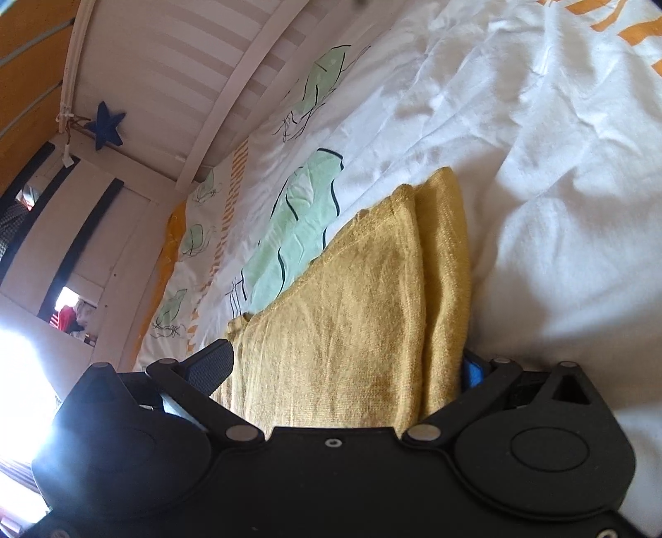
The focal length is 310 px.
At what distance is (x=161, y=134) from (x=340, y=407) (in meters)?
1.396

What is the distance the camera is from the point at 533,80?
0.130 m

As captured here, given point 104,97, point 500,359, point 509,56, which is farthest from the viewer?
point 104,97

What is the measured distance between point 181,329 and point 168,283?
0.250 meters

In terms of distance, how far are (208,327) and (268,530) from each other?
568 millimetres

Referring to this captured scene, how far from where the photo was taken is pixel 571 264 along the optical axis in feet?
0.292

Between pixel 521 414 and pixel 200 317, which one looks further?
pixel 200 317

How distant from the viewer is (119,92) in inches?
35.56

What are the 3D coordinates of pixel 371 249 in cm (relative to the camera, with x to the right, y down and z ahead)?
(2.2, -1.3, 18.3)

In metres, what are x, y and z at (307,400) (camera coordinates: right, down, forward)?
(-0.017, 0.079, 0.179)

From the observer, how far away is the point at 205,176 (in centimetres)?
127.3

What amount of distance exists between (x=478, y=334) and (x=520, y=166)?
8.3 centimetres

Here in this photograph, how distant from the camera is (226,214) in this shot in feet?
2.767

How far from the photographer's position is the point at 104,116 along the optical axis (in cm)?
96.7

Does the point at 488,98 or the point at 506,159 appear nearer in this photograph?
the point at 506,159

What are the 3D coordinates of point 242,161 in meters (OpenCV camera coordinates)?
(-0.299, -0.357, 0.926)

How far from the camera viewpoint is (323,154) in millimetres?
342

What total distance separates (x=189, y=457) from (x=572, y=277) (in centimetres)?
12.4

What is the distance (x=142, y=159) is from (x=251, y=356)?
139.6cm

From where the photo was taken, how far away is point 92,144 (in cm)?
105.0

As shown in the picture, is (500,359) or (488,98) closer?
(500,359)

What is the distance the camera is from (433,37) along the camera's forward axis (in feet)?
0.913

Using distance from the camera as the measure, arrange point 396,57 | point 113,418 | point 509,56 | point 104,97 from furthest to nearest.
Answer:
point 104,97
point 396,57
point 509,56
point 113,418
